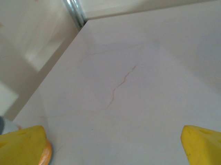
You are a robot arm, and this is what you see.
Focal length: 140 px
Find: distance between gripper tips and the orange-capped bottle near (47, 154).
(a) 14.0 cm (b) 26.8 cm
(a)
